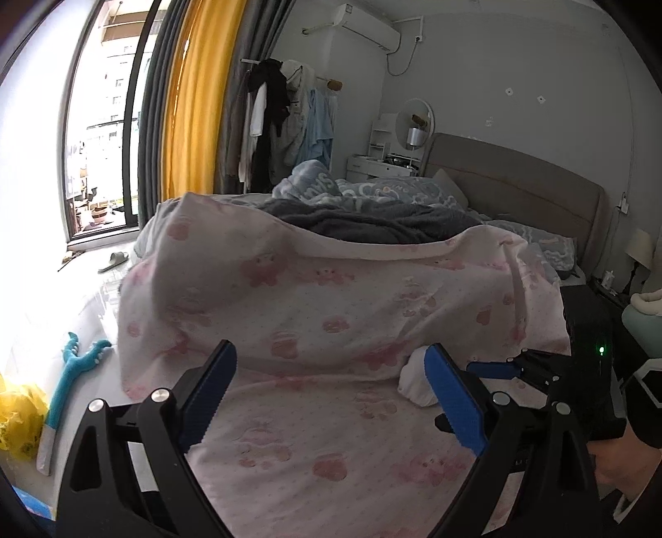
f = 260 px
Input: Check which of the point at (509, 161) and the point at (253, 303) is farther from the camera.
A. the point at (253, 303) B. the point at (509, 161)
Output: B
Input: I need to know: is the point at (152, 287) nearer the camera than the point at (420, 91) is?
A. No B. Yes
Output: B
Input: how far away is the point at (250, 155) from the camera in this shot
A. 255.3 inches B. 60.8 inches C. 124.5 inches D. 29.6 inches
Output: B
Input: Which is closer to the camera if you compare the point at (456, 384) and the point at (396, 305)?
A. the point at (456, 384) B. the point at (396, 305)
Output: A
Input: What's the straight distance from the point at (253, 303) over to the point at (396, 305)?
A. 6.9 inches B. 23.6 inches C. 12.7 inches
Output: A
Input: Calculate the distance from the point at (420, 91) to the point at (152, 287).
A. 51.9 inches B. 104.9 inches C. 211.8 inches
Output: B
